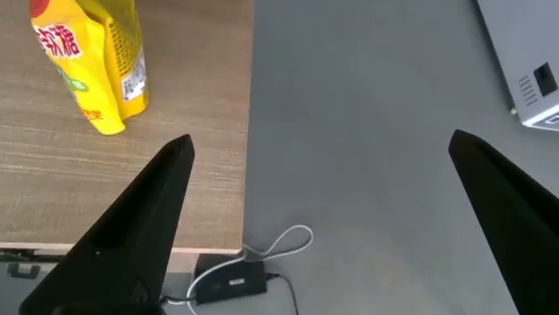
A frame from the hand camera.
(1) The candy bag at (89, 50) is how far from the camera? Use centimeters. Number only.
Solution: 23.1
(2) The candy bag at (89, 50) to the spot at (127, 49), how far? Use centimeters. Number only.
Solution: 3.2
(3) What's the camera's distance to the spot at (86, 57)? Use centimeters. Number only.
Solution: 23.7
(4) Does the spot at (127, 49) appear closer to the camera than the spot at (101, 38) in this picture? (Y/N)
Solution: N.
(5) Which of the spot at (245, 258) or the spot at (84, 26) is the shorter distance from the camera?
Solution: spot at (84, 26)
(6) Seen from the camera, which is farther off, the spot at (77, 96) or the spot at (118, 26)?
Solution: spot at (77, 96)
